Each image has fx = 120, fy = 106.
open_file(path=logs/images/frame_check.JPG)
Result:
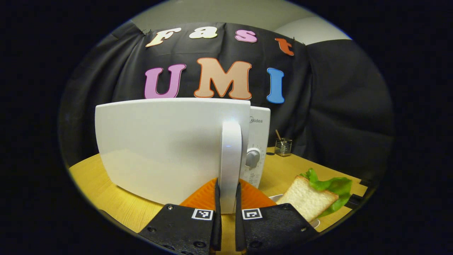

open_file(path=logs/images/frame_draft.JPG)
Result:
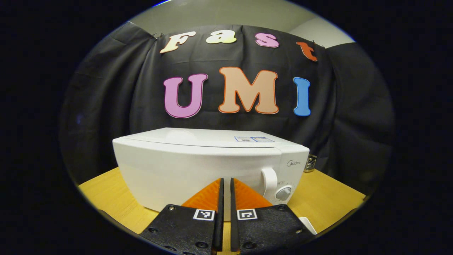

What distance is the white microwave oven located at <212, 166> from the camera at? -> 15.5 cm
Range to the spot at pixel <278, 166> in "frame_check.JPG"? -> 42.6 cm
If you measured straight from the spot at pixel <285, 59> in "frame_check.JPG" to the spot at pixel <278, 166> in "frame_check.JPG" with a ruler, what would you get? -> 88.9 cm
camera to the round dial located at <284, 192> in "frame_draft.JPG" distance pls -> 17.2 cm
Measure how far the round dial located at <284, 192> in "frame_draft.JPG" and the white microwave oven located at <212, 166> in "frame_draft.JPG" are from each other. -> 16.3 cm
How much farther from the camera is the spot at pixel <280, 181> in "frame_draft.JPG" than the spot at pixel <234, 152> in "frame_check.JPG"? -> 7.6 cm
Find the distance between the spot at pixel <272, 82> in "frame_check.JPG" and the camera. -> 65.8 cm
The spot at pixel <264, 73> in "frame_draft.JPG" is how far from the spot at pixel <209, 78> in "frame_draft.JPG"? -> 33.3 cm
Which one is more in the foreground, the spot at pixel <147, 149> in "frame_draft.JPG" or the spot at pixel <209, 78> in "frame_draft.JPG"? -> The spot at pixel <147, 149> in "frame_draft.JPG"
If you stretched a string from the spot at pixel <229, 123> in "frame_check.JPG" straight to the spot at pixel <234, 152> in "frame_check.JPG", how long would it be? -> 3.5 cm
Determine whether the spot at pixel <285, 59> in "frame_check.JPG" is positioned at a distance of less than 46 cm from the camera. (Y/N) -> N
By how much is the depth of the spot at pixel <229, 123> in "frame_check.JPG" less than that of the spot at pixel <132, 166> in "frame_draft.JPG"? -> 3.3 cm
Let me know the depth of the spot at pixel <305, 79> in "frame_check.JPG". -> 63.4 cm
